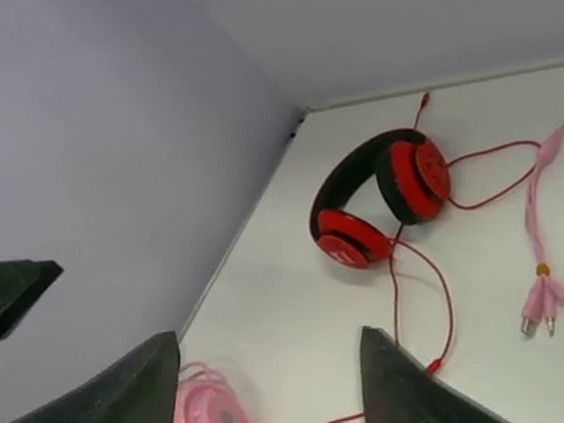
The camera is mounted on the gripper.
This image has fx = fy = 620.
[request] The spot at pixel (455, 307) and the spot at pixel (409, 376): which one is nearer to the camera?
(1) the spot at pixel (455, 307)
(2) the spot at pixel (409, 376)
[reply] (2) the spot at pixel (409, 376)
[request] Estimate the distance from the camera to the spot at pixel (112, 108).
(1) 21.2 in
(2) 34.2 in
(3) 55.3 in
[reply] (2) 34.2 in
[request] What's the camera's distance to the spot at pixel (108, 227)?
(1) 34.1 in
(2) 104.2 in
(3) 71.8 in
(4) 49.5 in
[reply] (1) 34.1 in
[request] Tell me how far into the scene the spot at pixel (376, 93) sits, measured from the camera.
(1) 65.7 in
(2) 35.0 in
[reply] (2) 35.0 in
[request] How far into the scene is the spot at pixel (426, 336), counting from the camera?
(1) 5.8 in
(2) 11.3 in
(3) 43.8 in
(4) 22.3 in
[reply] (4) 22.3 in
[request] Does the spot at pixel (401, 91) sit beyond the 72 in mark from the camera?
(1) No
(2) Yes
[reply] (1) No
